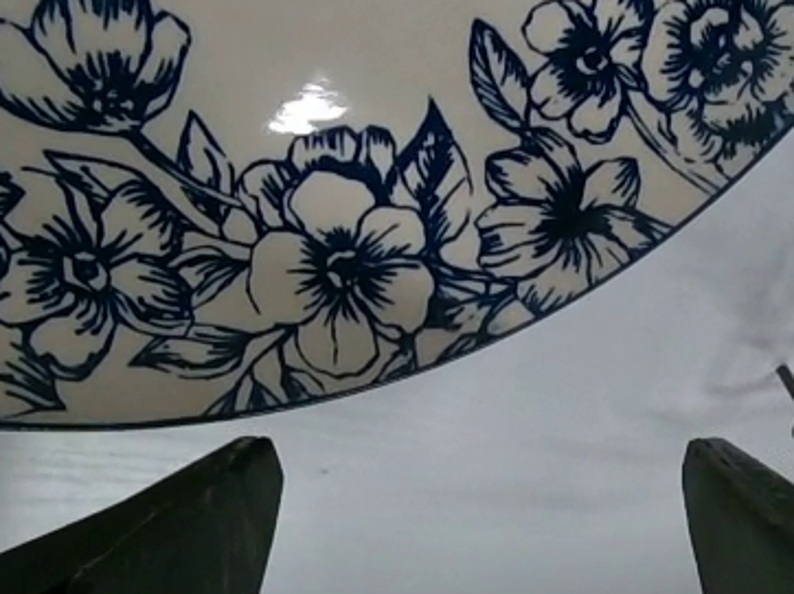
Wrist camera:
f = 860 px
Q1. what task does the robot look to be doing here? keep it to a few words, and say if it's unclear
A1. unclear, maybe reaching for a plate

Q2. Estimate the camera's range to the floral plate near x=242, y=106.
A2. 120mm

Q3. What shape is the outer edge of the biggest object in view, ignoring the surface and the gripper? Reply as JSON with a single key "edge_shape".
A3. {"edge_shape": "curved"}

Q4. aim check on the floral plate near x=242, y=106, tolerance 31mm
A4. No

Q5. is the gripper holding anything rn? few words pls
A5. nothing, jaws are open and empty

